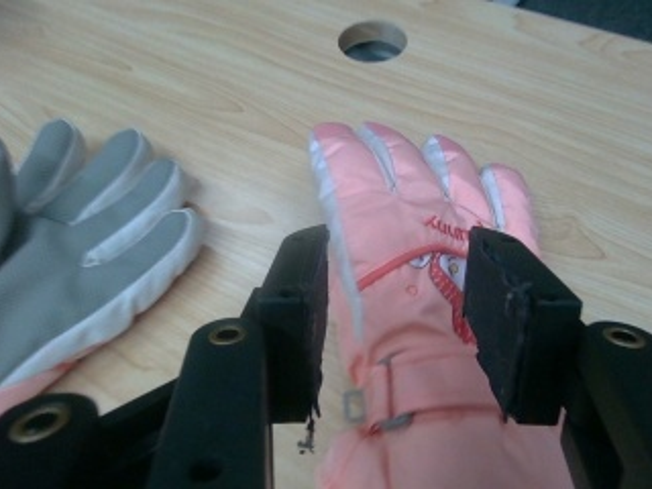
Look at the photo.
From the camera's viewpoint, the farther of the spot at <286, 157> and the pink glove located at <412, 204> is the spot at <286, 157>.
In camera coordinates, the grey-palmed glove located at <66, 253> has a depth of 20.8 centimetres.
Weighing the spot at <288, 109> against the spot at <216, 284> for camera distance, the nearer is the spot at <216, 284>.
